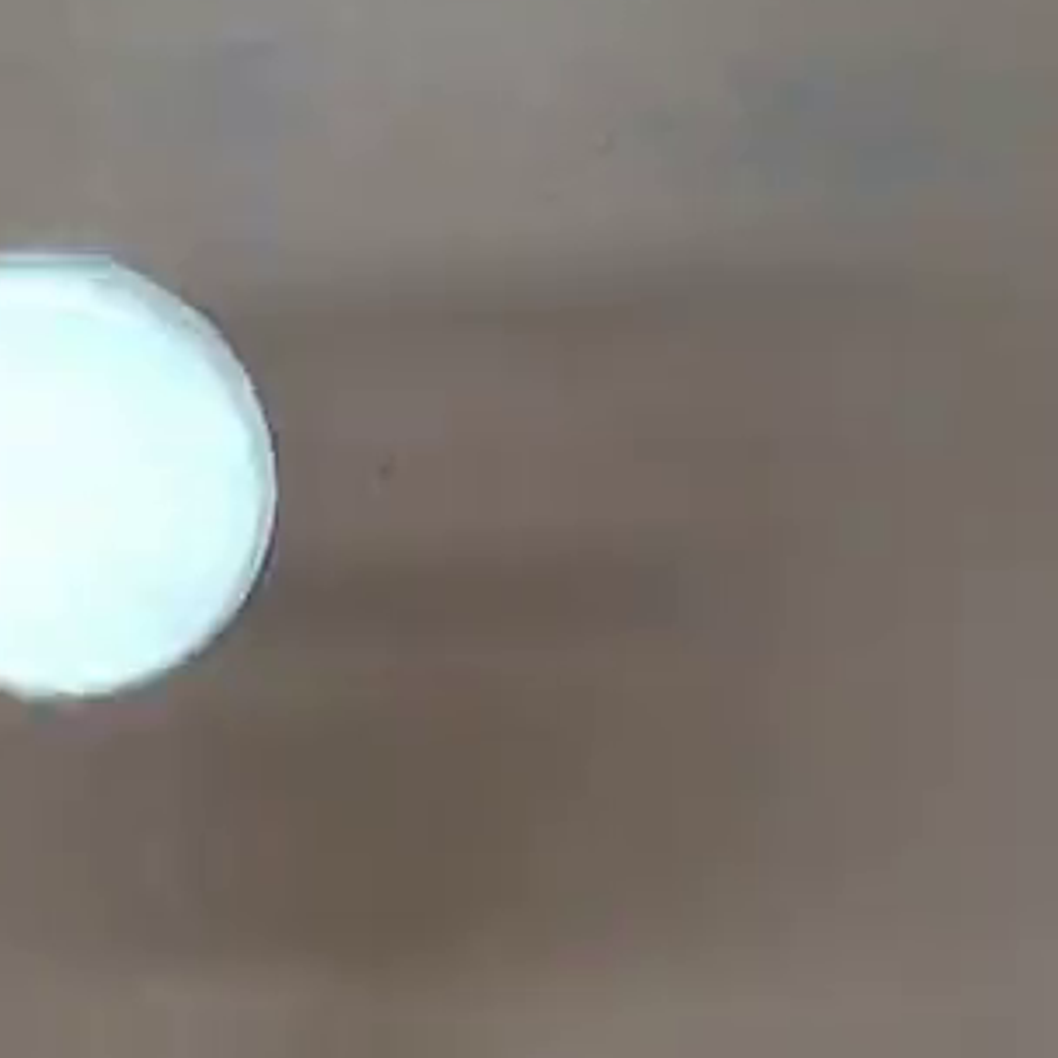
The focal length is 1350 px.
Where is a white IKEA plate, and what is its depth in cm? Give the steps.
Location: (53, 471)
Edges: (52, 255), (52, 697)
Apparent size = 697 - 255 = 442 px
True size ≈ 17.5 cm
Distance = focal length * true size / apparent size = 1350 * 17.5 / 442 = 53.5 cm
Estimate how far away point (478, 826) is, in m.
0.615
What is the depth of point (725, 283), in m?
0.518
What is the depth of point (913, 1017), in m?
0.656
